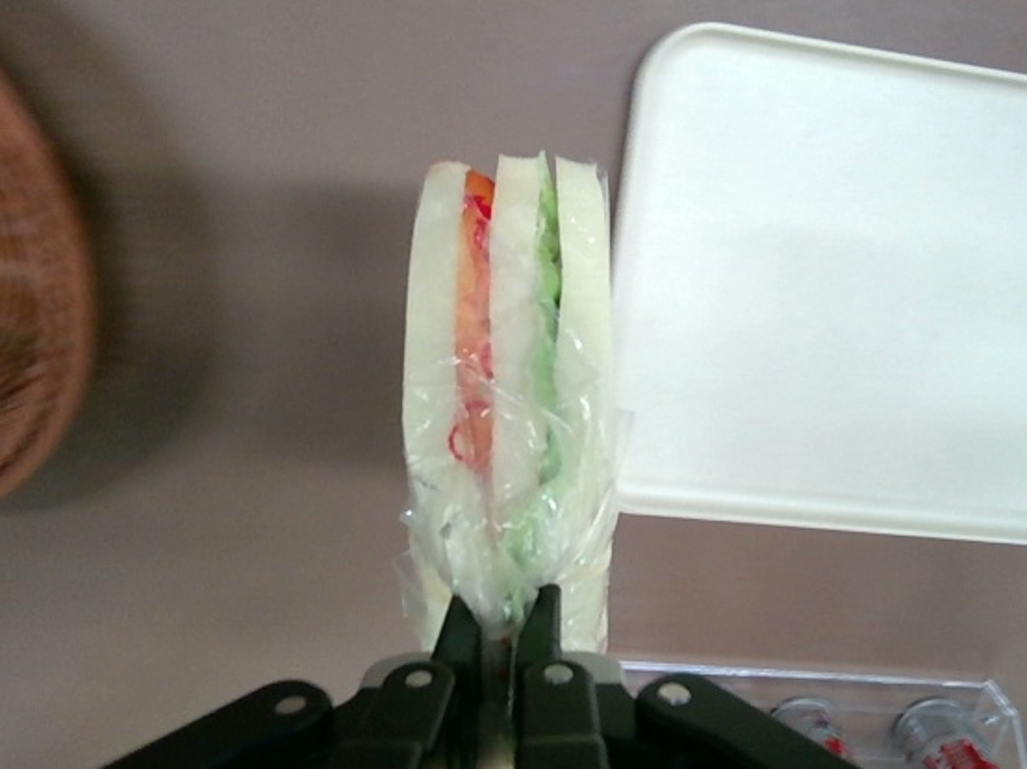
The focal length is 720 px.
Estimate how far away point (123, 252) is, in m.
0.369
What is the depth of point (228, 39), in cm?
34.0
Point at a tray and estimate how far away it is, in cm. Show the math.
Location: (900, 280)
Endpoints: (886, 532), (924, 59)
Apparent span = √((924 - 886)² + (532 - 59)²) = 475 px
Actual span ≈ 27.5 cm
Distance from the camera = focal length · actual span / apparent span = 720 · 27.5 / 475 = 41.7 cm
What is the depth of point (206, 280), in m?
0.377
